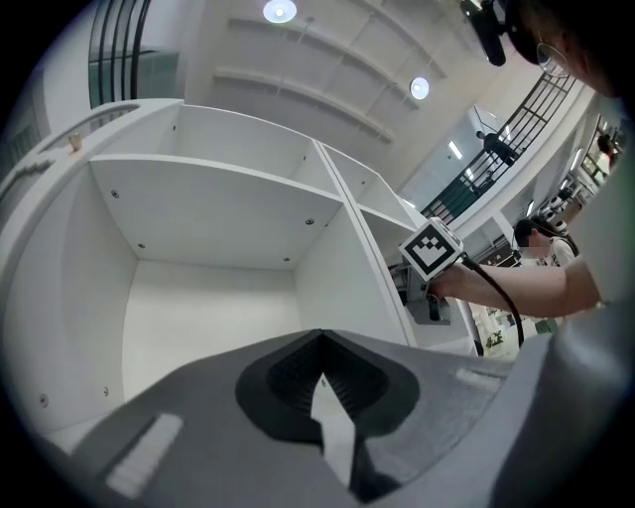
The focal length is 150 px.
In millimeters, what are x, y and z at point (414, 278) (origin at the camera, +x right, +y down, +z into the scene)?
(140, 34, 196)

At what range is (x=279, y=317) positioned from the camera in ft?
1.039

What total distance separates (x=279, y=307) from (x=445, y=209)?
4637 millimetres

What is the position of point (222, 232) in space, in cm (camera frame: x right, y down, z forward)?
(-16.0, -3.7, 22.5)

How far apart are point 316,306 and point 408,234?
0.965 feet

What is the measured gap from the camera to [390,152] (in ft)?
11.184

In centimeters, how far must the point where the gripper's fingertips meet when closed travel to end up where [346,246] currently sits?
13.0

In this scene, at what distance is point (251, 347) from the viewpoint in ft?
0.234

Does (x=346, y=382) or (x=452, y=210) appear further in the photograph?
(x=452, y=210)

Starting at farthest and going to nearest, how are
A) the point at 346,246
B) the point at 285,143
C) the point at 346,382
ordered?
the point at 285,143, the point at 346,246, the point at 346,382

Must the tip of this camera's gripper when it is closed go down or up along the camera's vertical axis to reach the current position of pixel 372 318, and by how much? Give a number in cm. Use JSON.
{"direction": "down", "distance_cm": 2.3}

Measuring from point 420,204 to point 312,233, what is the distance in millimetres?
4782

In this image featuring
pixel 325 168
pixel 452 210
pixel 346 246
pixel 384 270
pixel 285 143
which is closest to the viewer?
pixel 384 270

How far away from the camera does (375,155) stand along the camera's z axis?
139.15 inches

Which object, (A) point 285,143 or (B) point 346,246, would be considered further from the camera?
(A) point 285,143

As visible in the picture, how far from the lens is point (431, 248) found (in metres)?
0.179

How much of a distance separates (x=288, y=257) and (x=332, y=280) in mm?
137

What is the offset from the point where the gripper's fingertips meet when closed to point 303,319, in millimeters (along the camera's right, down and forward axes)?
(-42, 94, 211)

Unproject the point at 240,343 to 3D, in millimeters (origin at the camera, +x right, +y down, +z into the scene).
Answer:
(-153, 176, 251)

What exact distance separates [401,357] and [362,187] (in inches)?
23.89

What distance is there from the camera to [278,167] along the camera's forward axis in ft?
1.418

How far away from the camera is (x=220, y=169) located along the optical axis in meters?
0.142

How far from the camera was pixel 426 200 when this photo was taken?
3.572m

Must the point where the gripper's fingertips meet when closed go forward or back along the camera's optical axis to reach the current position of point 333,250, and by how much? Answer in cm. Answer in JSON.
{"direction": "forward", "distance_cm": 13.4}

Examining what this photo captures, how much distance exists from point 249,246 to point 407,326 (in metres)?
0.283

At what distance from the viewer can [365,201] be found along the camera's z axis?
0.568 metres

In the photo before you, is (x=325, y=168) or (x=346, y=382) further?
(x=325, y=168)
